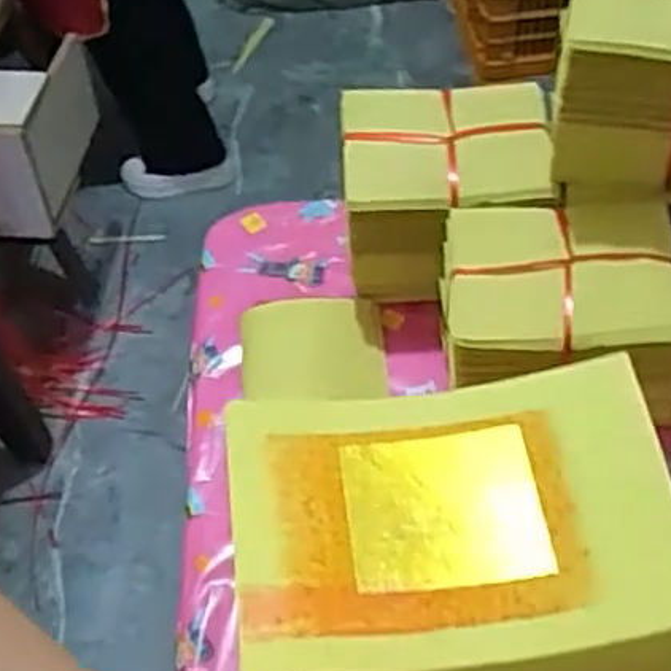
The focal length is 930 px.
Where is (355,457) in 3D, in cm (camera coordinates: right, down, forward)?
(1.1, 6.7, 50.7)

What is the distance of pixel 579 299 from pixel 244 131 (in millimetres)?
1583

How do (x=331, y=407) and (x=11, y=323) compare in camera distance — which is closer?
(x=331, y=407)

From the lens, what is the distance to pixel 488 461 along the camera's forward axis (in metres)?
0.503

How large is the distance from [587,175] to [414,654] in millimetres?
392

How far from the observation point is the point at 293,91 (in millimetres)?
2104

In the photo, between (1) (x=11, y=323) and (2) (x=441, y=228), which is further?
(1) (x=11, y=323)

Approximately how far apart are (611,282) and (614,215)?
48 mm

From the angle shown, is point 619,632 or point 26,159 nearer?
point 619,632

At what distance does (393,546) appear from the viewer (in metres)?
0.474

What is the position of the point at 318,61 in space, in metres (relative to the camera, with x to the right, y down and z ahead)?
(-0.037, -0.622, 2.189)

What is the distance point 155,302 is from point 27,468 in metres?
0.385

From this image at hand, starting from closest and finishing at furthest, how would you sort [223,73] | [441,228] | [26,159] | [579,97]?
[579,97], [441,228], [26,159], [223,73]

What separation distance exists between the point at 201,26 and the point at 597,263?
175.3cm

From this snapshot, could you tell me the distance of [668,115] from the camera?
23.97 inches

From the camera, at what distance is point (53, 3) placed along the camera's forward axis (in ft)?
5.812

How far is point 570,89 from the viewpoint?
0.618 m

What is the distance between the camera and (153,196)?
77.87 inches

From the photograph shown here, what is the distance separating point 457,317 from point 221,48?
1597 mm

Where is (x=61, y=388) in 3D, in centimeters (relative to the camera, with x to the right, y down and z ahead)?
(-49.2, 9.8, 169.1)

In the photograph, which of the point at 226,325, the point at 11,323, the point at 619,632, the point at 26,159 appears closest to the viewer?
the point at 619,632

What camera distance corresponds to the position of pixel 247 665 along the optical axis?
422 millimetres

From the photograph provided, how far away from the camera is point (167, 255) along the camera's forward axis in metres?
1.907
